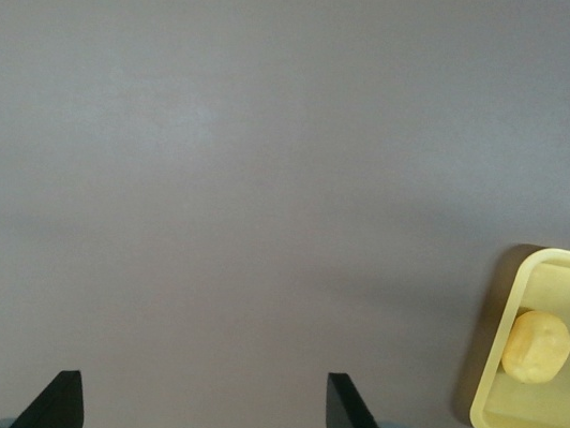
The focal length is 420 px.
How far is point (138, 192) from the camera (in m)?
0.577
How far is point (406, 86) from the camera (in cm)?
49.8
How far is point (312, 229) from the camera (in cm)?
54.8
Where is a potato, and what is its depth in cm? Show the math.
Position in the image: (539, 342)
Edges: (525, 382), (550, 315)
Span in the image = √((550 - 525)² + (382 - 315)²) = 72 px
Actual span ≈ 8.7 cm
Distance from the camera = focal length × actual span / span in the image = 420 × 8.7 / 72 = 50.7 cm
